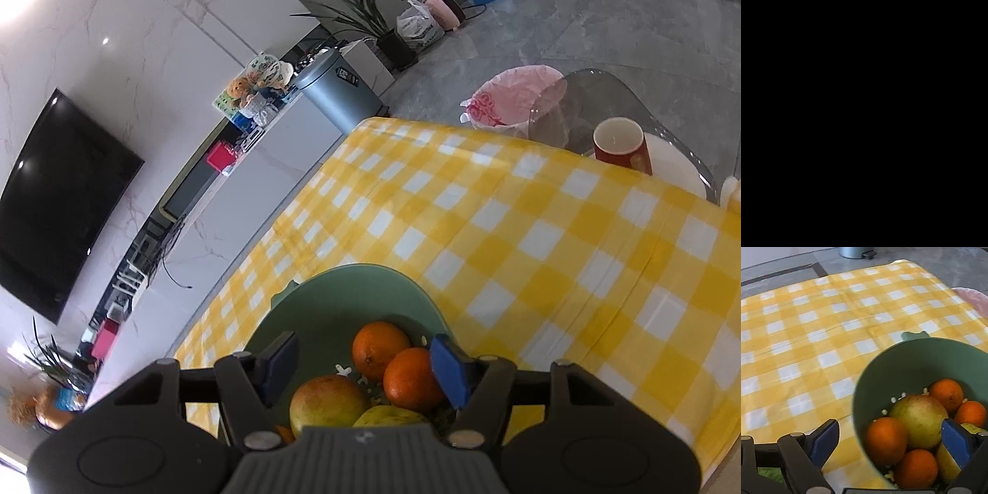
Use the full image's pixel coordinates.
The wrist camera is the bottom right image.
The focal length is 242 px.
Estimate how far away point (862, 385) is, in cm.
23.0
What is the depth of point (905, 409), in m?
0.243
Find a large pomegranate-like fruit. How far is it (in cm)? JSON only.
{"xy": [917, 419], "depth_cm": 23.2}
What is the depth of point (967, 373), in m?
0.297
